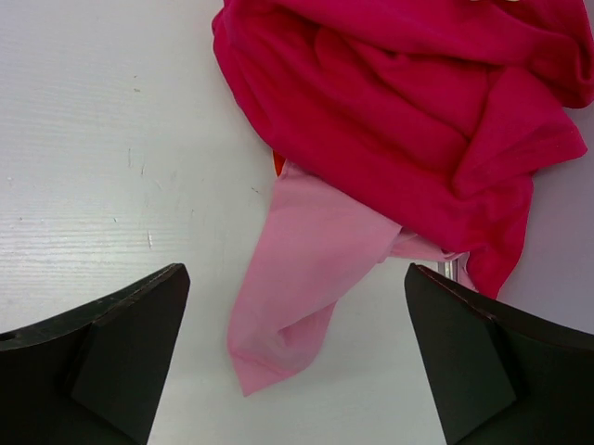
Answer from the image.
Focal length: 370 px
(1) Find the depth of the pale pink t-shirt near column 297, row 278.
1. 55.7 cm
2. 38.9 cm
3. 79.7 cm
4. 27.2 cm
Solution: 4. 27.2 cm
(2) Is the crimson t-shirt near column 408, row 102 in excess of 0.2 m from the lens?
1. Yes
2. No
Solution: 1. Yes
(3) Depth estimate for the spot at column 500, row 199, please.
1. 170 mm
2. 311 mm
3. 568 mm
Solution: 2. 311 mm
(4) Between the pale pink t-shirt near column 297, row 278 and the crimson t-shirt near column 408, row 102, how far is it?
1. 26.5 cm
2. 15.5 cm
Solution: 2. 15.5 cm
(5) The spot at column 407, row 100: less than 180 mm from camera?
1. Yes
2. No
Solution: 2. No
